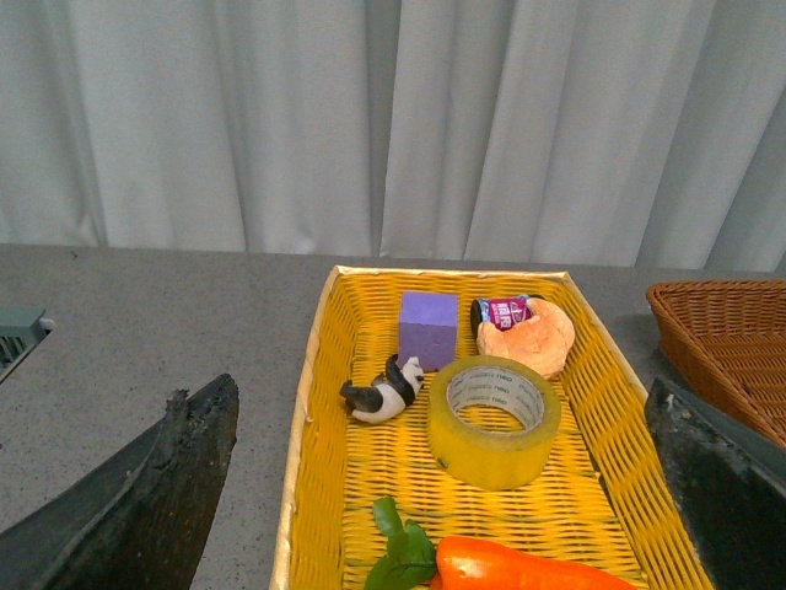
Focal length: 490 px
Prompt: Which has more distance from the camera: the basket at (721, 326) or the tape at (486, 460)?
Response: the basket

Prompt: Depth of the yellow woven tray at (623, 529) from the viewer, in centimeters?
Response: 37.0 centimeters

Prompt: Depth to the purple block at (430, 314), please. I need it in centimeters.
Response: 48.7 centimeters

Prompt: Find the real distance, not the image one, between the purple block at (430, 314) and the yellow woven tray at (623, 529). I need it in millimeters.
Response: 242 millimeters

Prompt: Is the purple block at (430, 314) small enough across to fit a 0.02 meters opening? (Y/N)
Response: N

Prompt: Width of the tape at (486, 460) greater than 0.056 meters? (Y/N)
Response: Y

